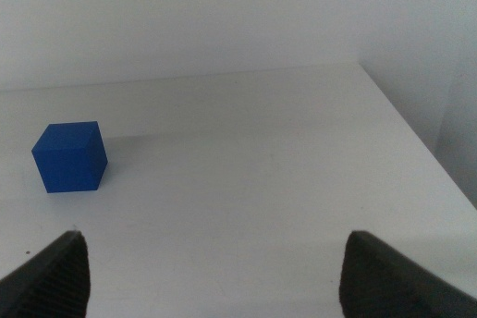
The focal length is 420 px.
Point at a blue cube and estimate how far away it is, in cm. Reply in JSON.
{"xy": [68, 150], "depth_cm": 38.9}
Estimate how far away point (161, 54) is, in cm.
63.6
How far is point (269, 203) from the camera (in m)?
0.375
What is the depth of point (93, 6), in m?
0.599
